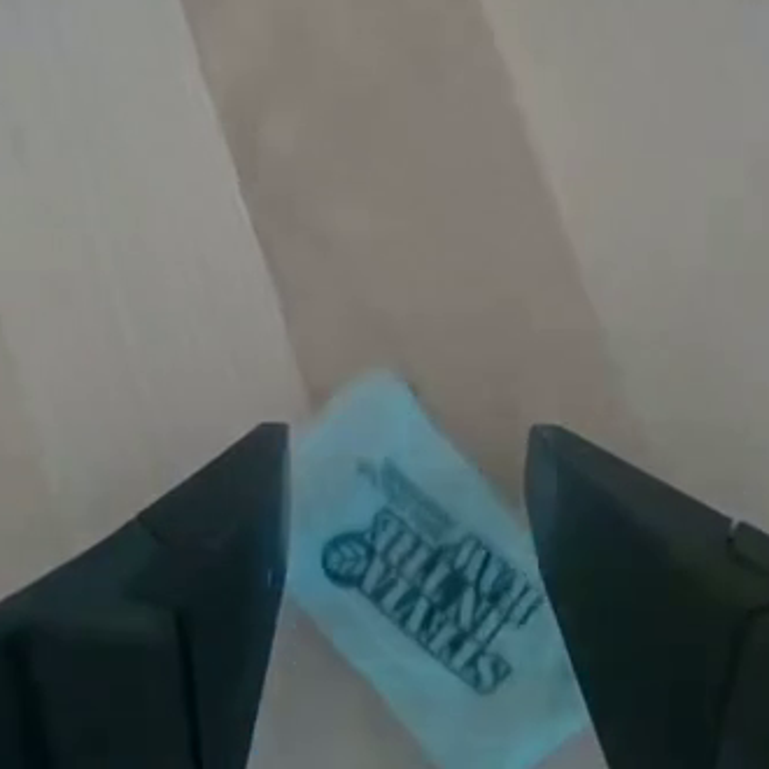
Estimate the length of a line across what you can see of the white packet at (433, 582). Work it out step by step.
Actual size ≈ 3.4 cm
Endpoints: (343, 655), (512, 520)
Size in the image = √((512 - 343)² + (655 - 520)²) = 216 px
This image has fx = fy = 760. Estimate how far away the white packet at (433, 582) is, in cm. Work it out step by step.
Depth = focal length × actual size / size in the image = 760 × 3.4 / 216 = 12.0 cm
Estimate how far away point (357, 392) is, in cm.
12.2
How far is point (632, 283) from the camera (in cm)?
12.2
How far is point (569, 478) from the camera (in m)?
0.09
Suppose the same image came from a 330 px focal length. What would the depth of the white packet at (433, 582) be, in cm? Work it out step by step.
Depth = focal length × actual size / size in the image = 330 × 3.4 / 216 = 5.2 cm
